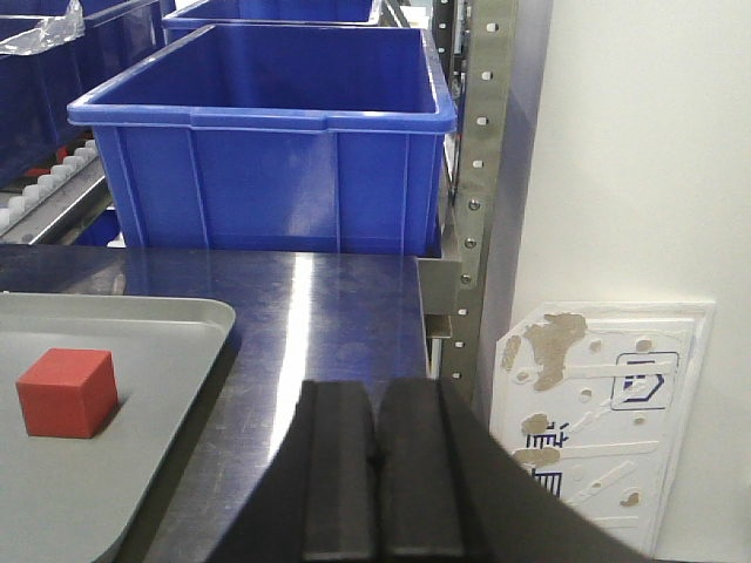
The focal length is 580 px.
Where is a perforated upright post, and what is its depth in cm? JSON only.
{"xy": [481, 176], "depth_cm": 68.0}
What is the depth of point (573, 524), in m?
0.070
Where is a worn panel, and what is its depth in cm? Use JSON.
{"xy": [599, 399], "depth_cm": 87.7}
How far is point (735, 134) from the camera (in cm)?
73.1
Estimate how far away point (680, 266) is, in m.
0.807
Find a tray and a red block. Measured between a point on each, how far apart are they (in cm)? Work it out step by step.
Tray: at (153, 329), depth: about 42.3 cm
Red block: at (68, 392), depth: about 30.6 cm
Offset in the image plane: about 2.0 cm
Depth offset = 42.3 - 30.6 = 11.7 cm
Straight-line distance = sqrt(offset in the image plane^2 + depth offset^2) = sqrt(2.0^2 + 11.7^2) = 11.9 cm
